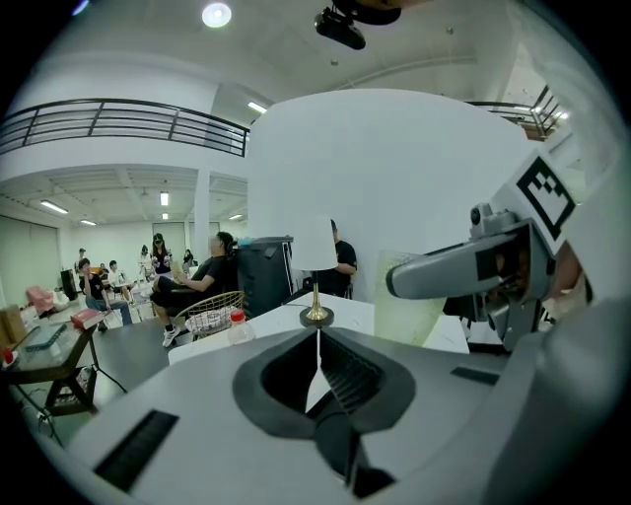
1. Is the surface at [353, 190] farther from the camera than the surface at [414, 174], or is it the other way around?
the surface at [353, 190]
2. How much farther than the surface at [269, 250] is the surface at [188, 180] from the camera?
0.96 meters
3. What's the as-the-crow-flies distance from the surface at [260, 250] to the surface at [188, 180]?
2.73 meters
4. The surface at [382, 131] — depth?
1.16 meters
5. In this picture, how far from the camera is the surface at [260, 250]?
1.29 meters
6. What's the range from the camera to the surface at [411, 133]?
1.00 meters
